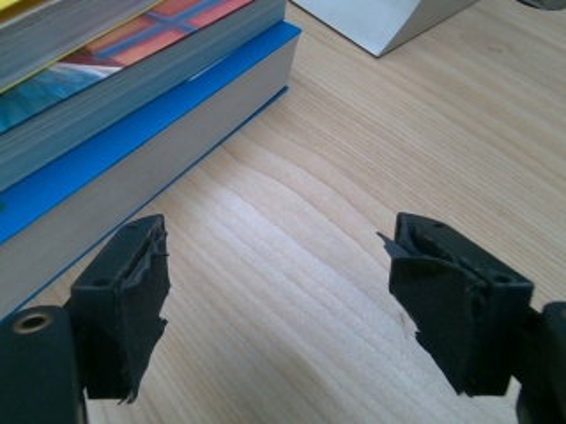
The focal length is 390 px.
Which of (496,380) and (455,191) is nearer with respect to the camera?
(496,380)

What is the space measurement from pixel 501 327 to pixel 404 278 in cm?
2.6

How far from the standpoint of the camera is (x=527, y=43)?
26.9 centimetres

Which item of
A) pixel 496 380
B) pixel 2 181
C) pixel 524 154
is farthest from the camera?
pixel 524 154

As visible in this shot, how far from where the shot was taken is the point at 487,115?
0.221 metres

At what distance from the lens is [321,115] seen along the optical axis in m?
0.201

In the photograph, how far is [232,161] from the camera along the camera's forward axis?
176 mm

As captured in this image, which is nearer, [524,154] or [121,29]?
[121,29]

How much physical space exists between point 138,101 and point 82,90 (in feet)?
0.078

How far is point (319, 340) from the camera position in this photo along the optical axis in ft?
0.454

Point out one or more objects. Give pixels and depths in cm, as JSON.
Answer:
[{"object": "stacked books", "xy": [52, 133], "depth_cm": 11.5}]

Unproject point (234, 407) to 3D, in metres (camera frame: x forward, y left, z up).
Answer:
(0.122, 0.016, -0.063)

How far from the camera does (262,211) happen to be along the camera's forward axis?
6.46 inches

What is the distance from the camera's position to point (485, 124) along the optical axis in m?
0.217

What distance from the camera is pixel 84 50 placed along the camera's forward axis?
0.126 m

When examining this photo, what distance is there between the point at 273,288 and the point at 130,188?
67 mm

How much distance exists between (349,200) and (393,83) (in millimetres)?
90

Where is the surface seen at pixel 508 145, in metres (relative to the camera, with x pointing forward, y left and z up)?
(0.210, -0.116, 0.034)
